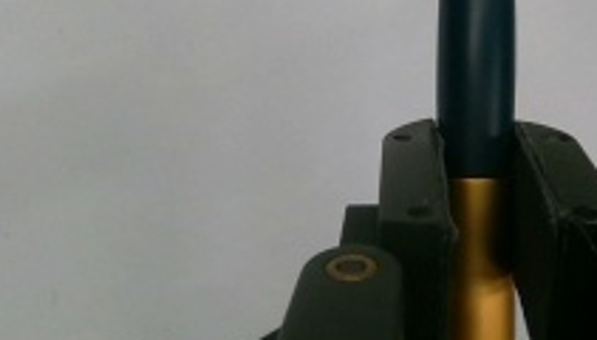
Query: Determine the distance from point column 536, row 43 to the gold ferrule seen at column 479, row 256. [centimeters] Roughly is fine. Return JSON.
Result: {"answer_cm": 15}
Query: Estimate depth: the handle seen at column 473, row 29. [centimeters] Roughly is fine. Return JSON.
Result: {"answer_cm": 8}
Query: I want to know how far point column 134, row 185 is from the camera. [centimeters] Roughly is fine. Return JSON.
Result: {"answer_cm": 20}
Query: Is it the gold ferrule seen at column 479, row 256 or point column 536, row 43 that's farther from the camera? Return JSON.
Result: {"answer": "point column 536, row 43"}
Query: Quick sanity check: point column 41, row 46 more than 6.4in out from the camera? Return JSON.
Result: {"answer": true}
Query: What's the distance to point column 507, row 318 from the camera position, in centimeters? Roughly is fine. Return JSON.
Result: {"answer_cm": 9}
